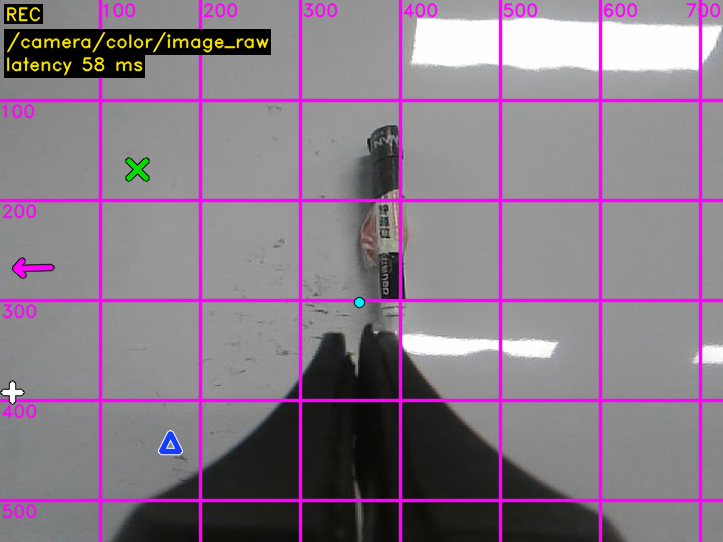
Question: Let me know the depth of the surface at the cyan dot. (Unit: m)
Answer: 0.342 meters

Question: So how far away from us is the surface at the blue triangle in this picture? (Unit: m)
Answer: 0.319 meters

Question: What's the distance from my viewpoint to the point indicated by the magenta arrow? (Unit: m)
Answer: 0.336 meters

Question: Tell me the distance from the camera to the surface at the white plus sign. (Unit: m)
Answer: 0.321 meters

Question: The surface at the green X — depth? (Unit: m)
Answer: 0.353 meters

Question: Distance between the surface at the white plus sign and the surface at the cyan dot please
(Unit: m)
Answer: 0.206 meters

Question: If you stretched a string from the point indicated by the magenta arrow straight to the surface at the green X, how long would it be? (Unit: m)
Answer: 0.092 meters

